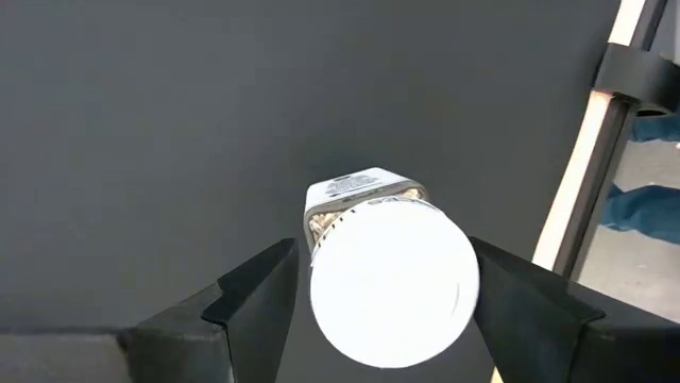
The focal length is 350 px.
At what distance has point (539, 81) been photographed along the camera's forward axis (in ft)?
0.62

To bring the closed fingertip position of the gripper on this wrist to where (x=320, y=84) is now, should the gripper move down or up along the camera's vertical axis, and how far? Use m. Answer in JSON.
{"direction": "up", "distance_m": 0.076}

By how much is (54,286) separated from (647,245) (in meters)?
1.53

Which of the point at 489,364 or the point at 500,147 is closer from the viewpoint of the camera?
the point at 500,147

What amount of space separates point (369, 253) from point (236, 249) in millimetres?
120

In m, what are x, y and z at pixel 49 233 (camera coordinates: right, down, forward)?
(-0.151, 0.020, 0.176)

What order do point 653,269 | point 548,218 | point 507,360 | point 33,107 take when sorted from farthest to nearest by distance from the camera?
point 653,269 → point 548,218 → point 33,107 → point 507,360

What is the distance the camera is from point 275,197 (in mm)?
185

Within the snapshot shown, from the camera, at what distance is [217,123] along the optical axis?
6.94 inches

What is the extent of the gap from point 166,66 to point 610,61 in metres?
0.24

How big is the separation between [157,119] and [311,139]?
78mm

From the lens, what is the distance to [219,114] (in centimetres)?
17.6

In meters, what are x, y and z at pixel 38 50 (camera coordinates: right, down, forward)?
(-0.145, -0.069, 0.163)

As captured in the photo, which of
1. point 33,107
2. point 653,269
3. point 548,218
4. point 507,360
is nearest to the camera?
point 507,360

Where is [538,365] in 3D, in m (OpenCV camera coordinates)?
(0.038, 0.033, 0.066)

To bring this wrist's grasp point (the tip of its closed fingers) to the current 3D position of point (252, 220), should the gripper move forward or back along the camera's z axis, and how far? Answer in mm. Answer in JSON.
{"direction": "forward", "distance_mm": 76}

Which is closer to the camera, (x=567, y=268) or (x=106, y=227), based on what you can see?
(x=106, y=227)

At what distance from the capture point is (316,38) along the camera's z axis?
175 mm

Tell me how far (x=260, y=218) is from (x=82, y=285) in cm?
10.1

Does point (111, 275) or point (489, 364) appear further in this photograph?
point (489, 364)

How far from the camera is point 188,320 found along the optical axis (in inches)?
2.31

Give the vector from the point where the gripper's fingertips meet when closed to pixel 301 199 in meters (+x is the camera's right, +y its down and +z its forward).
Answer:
(-0.032, -0.017, 0.076)

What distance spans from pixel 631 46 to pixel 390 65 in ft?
0.46

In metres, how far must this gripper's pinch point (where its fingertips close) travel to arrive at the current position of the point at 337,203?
0.02

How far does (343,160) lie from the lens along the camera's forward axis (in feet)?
0.61

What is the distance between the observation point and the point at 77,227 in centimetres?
17.7

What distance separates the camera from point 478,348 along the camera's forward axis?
0.693ft
